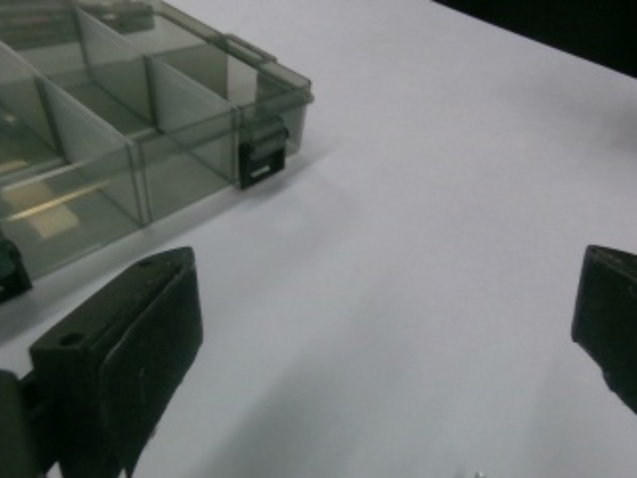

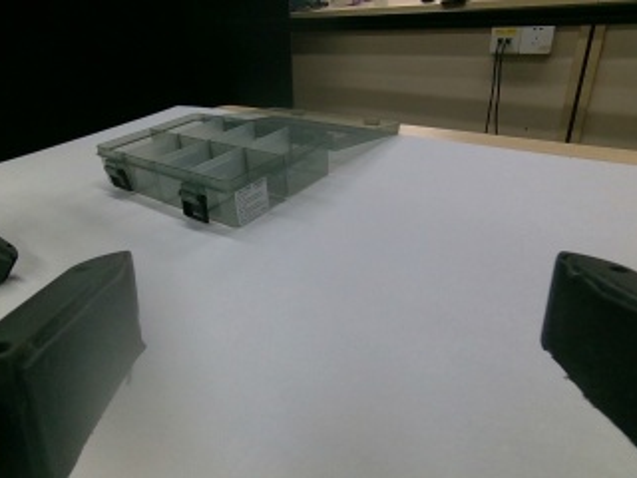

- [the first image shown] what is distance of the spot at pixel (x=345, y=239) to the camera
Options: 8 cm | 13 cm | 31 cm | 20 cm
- 20 cm
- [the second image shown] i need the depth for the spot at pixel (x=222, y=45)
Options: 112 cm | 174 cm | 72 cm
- 112 cm
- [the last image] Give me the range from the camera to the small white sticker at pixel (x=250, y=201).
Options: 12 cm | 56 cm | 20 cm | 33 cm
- 33 cm
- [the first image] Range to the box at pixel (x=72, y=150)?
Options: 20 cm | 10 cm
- 20 cm
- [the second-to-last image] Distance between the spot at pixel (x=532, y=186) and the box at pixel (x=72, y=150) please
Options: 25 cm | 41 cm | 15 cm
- 25 cm
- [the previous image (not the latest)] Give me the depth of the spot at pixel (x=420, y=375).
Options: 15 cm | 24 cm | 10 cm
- 15 cm
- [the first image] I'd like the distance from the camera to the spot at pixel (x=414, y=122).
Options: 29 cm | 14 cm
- 29 cm
